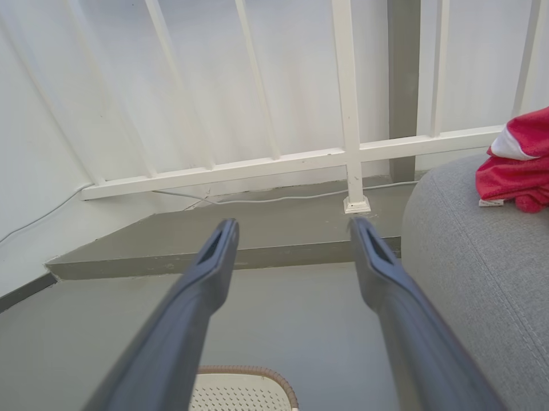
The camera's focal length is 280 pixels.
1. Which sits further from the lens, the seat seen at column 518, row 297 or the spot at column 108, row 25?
spot at column 108, row 25
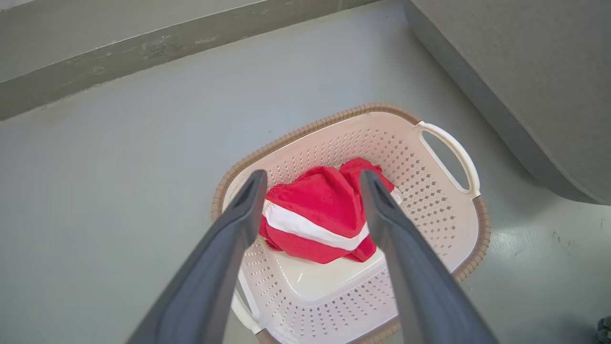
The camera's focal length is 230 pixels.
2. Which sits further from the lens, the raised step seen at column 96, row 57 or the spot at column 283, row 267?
raised step seen at column 96, row 57
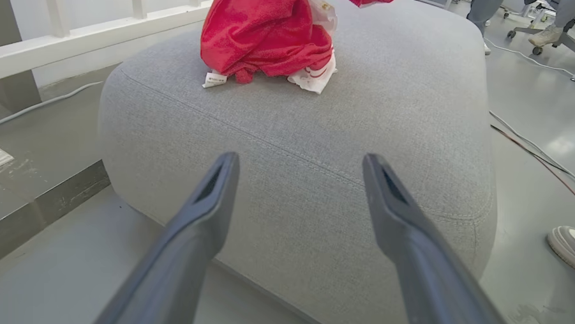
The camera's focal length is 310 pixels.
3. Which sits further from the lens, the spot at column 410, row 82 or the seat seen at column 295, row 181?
spot at column 410, row 82
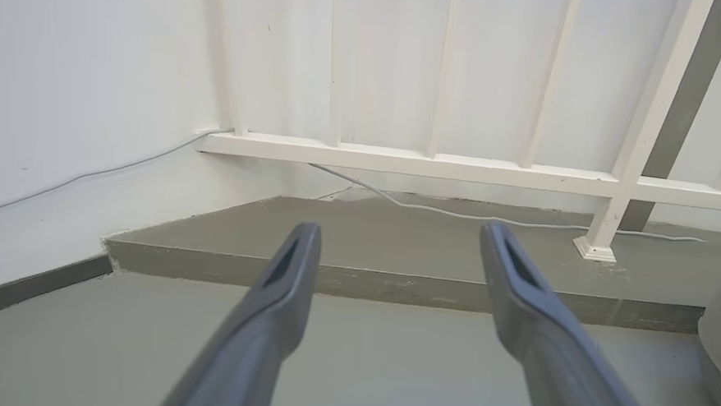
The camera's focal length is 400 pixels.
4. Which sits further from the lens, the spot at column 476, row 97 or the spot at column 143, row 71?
spot at column 476, row 97
